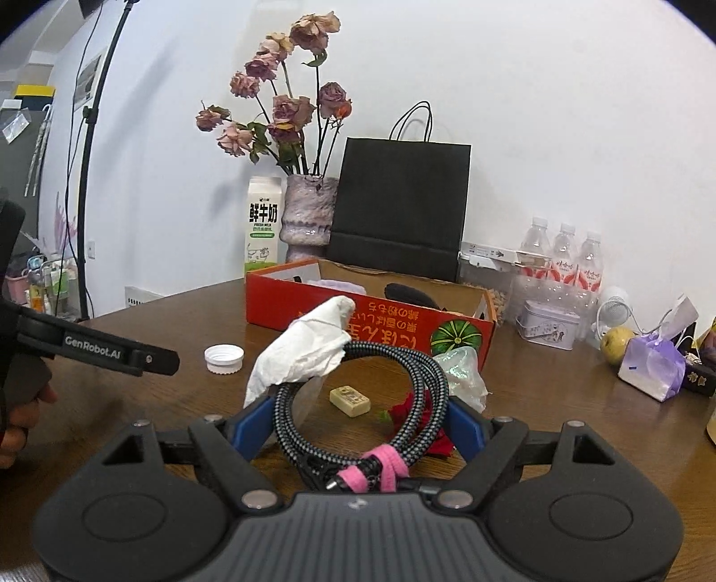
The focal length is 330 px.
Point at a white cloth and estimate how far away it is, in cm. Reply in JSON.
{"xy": [309, 350], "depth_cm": 14.4}
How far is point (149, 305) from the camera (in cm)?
47.9
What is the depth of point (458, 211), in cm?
54.4
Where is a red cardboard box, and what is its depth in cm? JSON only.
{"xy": [277, 297], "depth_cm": 42.6}
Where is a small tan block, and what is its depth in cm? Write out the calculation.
Pixel: (347, 399)
Edge pixels: (332, 389), (365, 412)
Span in pixels = sqrt((365 - 332)^2 + (412 - 389)^2) = 40 px
True span ≈ 3.6 cm
Distance from the camera = focal length * true span / span in pixels = 330 * 3.6 / 40 = 29.7 cm
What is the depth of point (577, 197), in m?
0.551
